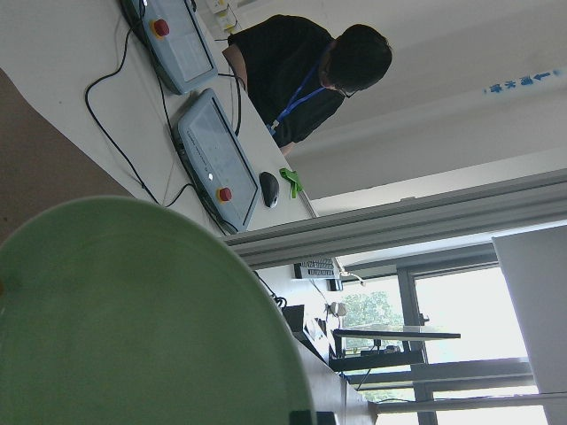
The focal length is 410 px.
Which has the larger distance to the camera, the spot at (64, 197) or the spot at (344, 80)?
spot at (344, 80)

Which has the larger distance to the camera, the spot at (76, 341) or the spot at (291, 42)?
spot at (291, 42)

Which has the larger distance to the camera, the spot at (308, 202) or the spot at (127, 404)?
spot at (308, 202)

